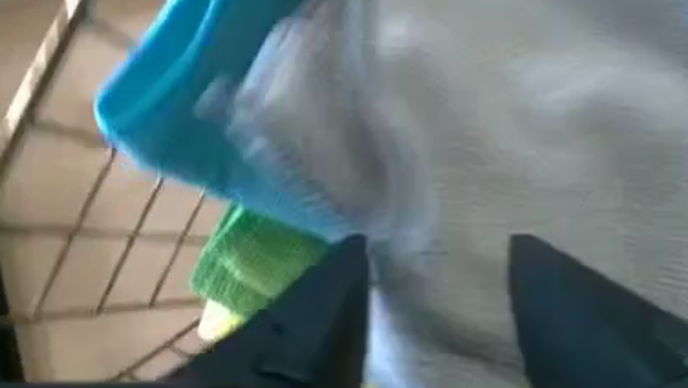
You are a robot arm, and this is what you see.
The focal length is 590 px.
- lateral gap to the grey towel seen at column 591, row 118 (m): 0.04 to the right
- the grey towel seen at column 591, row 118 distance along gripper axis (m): 0.06
